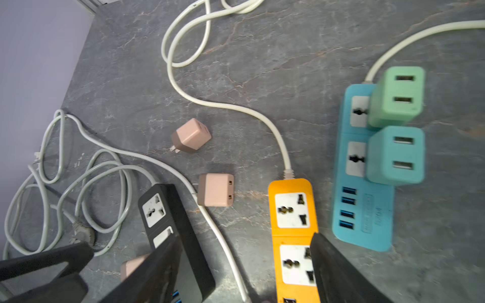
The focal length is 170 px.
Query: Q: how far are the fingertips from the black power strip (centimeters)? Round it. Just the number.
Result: 20
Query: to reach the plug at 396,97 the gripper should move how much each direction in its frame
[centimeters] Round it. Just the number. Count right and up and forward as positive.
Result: +13, +6, +8
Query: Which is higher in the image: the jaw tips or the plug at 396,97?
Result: the plug at 396,97
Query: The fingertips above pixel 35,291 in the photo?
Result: yes
